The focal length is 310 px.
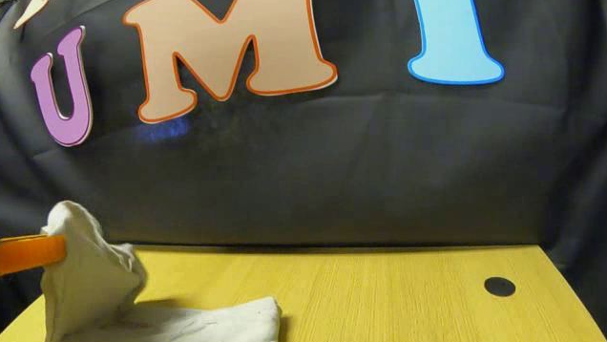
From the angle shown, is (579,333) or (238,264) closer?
(579,333)

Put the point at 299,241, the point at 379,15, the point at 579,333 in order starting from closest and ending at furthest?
the point at 579,333, the point at 379,15, the point at 299,241

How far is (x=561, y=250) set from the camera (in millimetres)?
457

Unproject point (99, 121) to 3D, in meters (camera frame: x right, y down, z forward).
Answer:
(-0.458, -0.159, 0.574)

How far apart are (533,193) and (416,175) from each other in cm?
23.7

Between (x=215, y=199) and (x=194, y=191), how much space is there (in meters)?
0.051

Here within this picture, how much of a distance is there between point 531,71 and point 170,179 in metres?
0.730

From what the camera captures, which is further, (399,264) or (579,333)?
(399,264)

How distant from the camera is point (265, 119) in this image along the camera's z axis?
0.536 m

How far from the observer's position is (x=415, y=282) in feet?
1.489

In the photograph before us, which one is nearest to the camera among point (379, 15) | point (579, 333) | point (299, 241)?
point (579, 333)

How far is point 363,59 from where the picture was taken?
1.553ft

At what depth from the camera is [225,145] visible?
56.6 centimetres

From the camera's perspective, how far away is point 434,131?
47.7 cm

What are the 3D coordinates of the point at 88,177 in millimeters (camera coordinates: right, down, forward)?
(-551, -24, 644)

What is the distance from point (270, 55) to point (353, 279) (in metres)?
0.467

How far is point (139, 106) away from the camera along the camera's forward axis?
1.809 ft

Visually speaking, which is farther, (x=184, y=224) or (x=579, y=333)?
(x=184, y=224)

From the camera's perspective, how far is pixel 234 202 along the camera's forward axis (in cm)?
60.9

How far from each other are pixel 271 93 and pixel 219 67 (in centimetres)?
11.4

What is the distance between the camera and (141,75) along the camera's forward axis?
523 millimetres

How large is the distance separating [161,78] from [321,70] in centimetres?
29.8

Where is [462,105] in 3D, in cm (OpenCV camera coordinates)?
(25.3, -13.7, 45.1)
